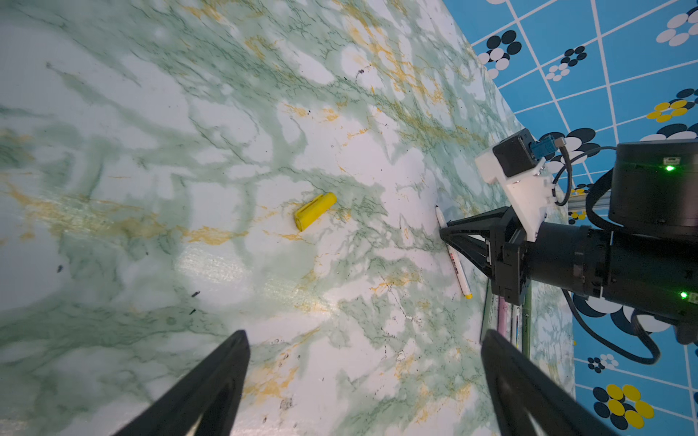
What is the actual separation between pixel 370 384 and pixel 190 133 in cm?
24.3

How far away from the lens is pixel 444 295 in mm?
310

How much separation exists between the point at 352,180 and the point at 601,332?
2.682 feet

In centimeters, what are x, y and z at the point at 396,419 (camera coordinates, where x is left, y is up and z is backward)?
(-3.5, -19.6, -23.8)

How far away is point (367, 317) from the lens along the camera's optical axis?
0.761 feet

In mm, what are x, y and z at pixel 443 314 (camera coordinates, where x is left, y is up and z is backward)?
(-104, -128, -305)

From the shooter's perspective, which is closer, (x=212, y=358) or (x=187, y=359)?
(x=212, y=358)

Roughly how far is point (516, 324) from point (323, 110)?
0.44 meters

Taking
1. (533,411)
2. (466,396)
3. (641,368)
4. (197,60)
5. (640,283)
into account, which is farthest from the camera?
(641,368)

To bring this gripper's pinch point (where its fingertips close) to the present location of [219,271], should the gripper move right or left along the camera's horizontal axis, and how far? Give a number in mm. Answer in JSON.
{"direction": "left", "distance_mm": 95}

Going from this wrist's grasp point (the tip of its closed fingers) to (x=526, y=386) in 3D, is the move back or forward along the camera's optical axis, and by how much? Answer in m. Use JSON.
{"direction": "back", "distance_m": 0.025}

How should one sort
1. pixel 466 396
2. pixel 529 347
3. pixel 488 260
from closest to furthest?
pixel 488 260, pixel 466 396, pixel 529 347

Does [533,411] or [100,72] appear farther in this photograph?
[100,72]

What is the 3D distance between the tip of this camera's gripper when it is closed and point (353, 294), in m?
0.13

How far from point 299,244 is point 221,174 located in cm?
7.5

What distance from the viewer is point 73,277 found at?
0.12 m

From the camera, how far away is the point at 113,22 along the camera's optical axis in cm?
14.6

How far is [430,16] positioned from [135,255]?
1.468ft

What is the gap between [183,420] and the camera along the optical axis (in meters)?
0.06

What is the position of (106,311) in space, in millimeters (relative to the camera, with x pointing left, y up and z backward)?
(135, -53, -129)

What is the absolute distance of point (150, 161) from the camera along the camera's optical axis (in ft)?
0.49

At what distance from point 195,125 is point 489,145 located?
45.4 centimetres

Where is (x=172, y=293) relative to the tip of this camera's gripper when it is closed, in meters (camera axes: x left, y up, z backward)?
(0.113, 0.001, -0.052)

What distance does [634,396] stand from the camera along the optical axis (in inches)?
21.40

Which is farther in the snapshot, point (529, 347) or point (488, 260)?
point (529, 347)

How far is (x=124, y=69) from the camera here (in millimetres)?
146

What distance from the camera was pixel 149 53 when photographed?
0.507 feet
